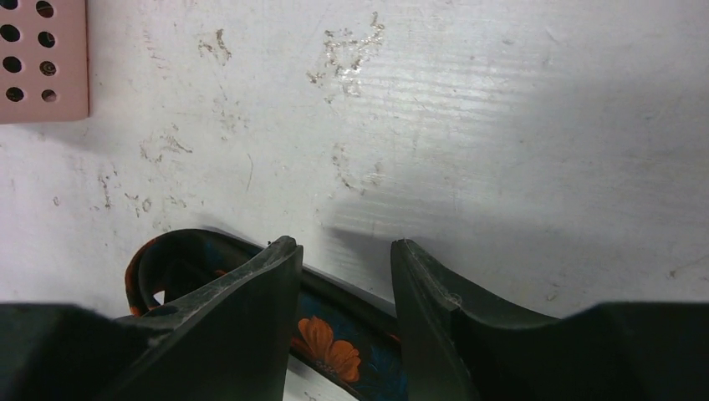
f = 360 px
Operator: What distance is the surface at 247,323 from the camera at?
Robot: 7.9 cm, roughly.
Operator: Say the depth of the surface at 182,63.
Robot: I'd estimate 18.5 cm.
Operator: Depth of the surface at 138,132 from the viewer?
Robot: The camera is 20.9 cm from the surface at 138,132.
